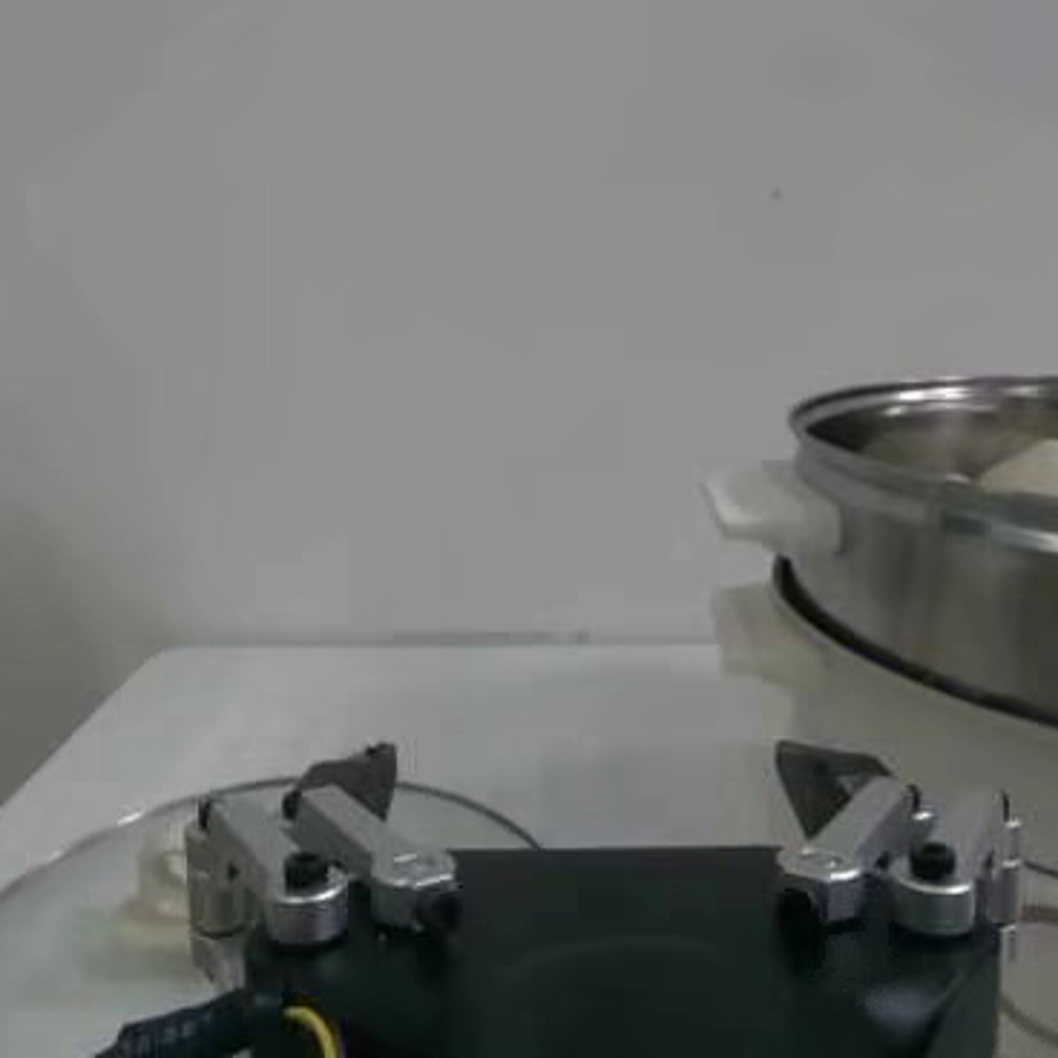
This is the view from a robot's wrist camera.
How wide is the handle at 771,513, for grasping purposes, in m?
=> ~0.041 meters
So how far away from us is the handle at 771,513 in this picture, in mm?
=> ~360 millimeters
